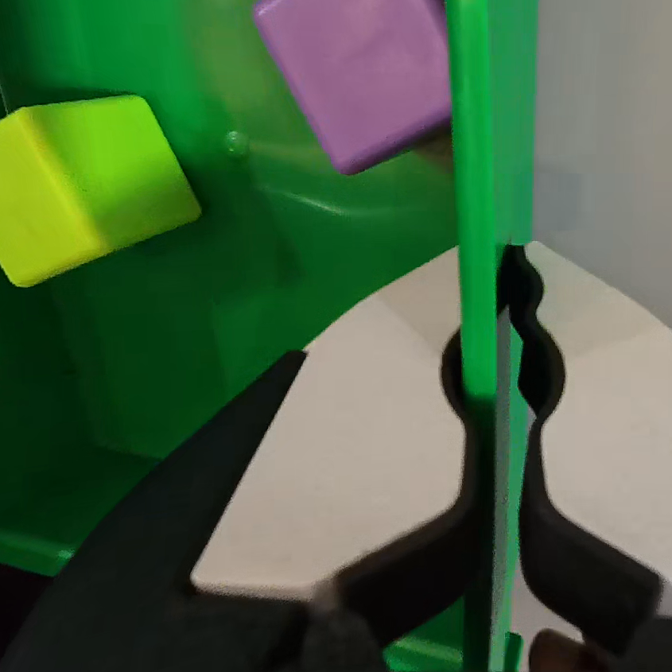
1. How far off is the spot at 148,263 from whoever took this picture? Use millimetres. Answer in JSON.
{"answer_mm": 236}
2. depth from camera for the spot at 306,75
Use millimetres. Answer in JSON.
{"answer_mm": 140}
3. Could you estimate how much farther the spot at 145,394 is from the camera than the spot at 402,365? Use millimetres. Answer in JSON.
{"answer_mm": 169}
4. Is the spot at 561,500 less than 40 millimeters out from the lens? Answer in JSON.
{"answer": false}
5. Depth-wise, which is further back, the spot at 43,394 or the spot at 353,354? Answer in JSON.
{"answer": "spot at 43,394"}
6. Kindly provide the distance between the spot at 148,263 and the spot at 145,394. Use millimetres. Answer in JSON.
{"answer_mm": 53}
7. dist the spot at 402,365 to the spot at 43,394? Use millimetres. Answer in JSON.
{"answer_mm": 209}
